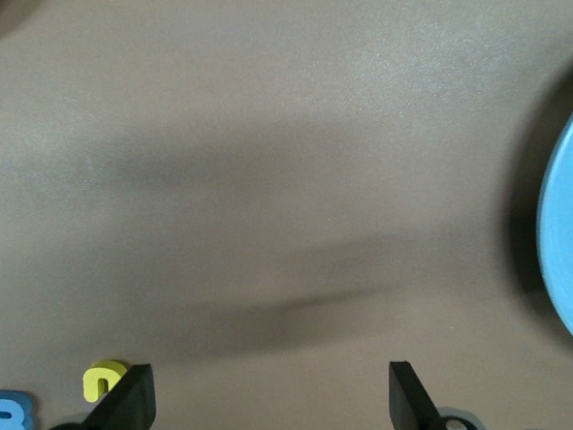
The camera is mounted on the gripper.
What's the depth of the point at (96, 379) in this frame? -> roughly 0.231 m
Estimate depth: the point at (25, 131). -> roughly 0.206 m
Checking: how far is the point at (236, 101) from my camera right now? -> roughly 0.199 m
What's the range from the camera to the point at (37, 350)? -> roughly 0.236 m
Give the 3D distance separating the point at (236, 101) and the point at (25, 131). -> roughly 0.110 m
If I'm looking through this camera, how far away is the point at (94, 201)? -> roughly 0.213 m
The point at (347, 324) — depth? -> roughly 0.223 m
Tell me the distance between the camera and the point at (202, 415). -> roughly 0.241 m
